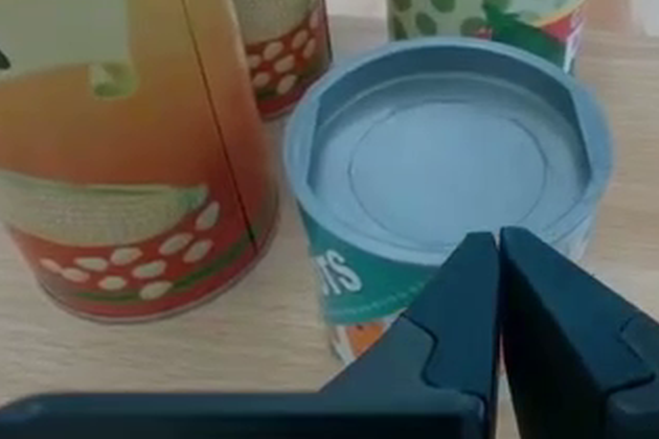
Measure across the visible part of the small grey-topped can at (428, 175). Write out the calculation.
Physical size: about 6.3 cm
Edges: (306, 230), (596, 100)
Size in pixels = sqrt((596 - 306)^2 + (230 - 100)^2) = 318 px
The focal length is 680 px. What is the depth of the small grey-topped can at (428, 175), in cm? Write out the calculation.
Distance from the camera = focal length * physical size / size in pixels = 680 * 6.3 / 318 = 13.5 cm
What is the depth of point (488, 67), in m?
0.15
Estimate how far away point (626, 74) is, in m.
0.24
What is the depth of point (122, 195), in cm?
14.2
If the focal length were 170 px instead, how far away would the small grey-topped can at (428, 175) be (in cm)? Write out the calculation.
Distance from the camera = focal length * physical size / size in pixels = 170 * 6.3 / 318 = 3.4 cm
